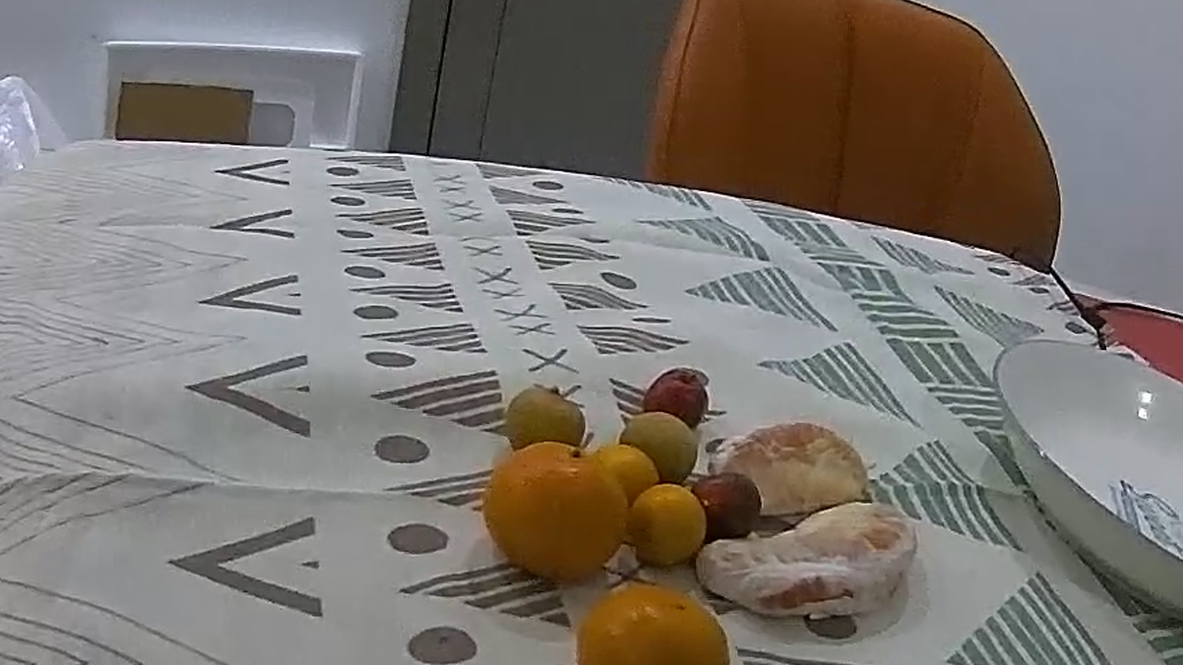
1. Determine whether the white bowl at x=1168, y=489 must move left or right to become horizontally centred in the image.
Left
2. In the photo, is the larger orange at x=556, y=508 further right or further left than the white bowl at x=1168, y=489?
Left
3. State which way the cloth at x=167, y=435 must move sideways for it to be horizontally centred in the photo.
Right
4. Does the larger orange at x=556, y=508 measure under 98 millimeters across? (yes/no)
Yes
